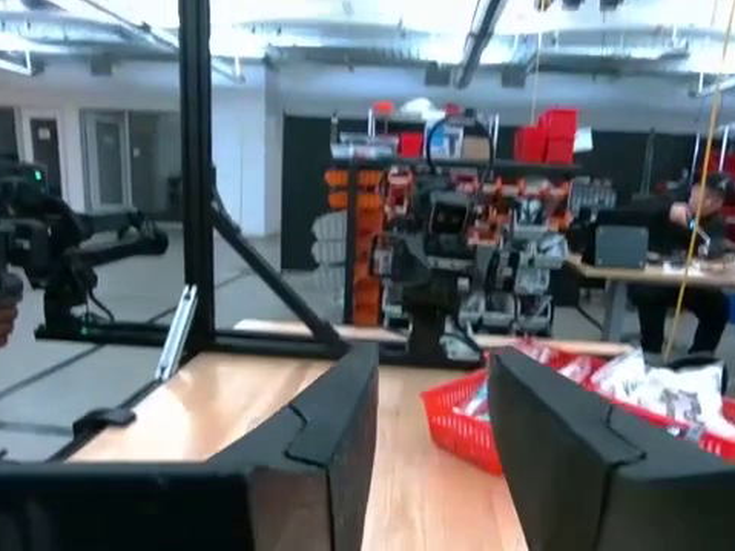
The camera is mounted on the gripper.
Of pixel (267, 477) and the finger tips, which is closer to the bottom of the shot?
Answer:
pixel (267, 477)
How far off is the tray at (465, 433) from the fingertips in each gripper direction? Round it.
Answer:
8 centimeters right, 28 centimeters down and 32 centimeters forward
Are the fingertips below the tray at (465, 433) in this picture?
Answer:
no
